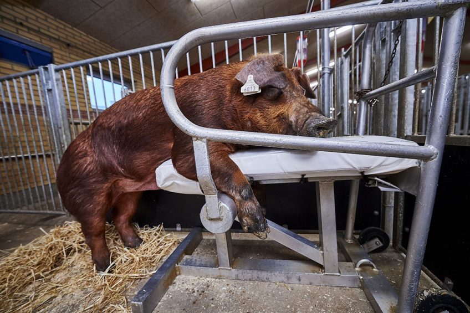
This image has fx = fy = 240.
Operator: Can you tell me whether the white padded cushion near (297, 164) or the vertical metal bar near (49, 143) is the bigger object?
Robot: vertical metal bar
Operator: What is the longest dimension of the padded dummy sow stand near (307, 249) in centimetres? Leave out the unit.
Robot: 140
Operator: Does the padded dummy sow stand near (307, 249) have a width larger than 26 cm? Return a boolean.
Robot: true
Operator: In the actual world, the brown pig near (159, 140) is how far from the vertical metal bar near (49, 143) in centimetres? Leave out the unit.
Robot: 169
